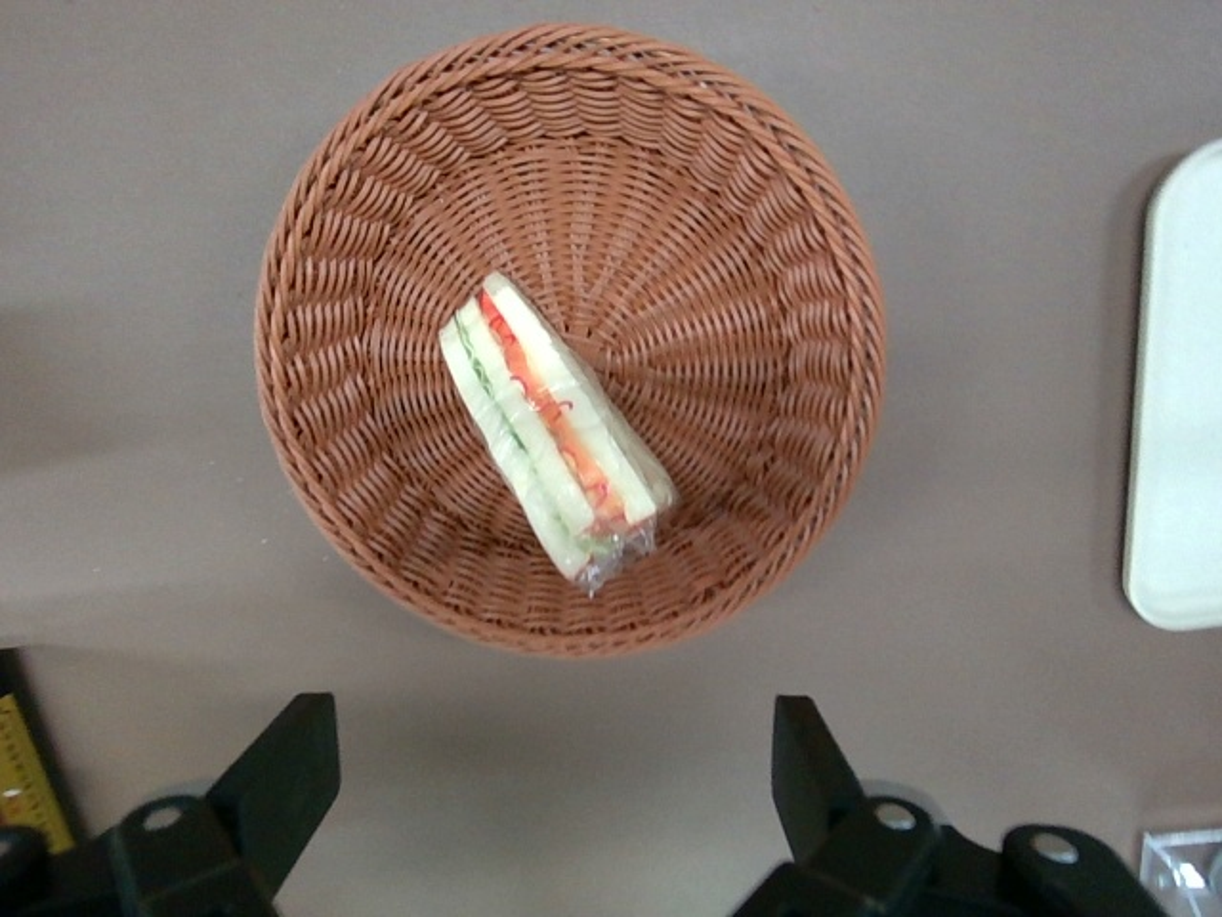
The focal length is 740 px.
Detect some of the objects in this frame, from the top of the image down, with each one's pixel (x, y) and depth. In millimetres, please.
- brown wicker basket: [663, 213], 364 mm
- wrapped sandwich: [590, 491], 297 mm
- white plastic tray: [1173, 570], 429 mm

